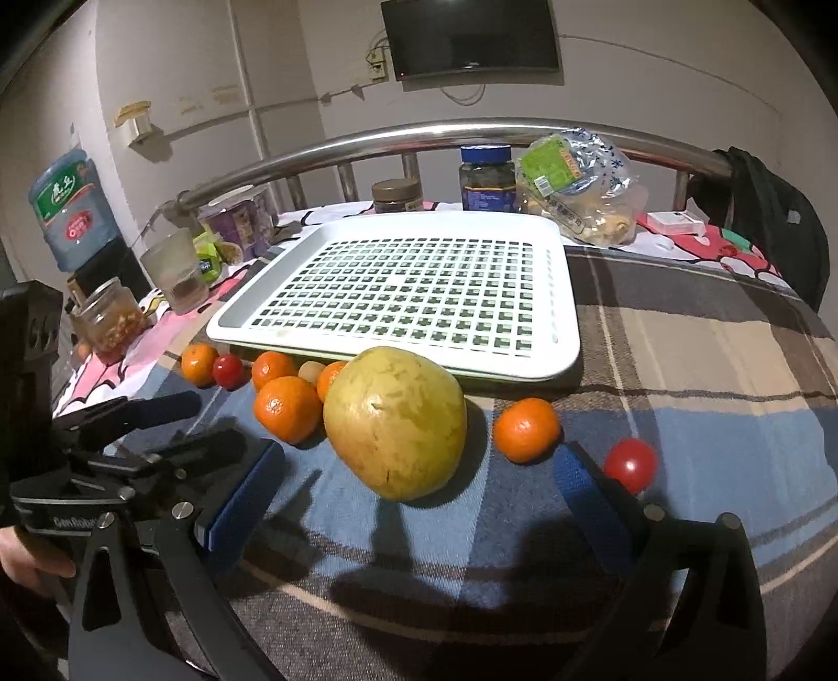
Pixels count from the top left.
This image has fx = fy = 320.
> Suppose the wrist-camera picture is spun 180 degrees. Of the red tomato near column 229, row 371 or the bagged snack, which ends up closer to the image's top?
the red tomato
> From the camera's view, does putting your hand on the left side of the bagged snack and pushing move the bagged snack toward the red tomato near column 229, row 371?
no
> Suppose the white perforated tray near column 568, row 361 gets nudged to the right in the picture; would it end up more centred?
no
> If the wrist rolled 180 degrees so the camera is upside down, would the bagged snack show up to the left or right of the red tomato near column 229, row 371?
left
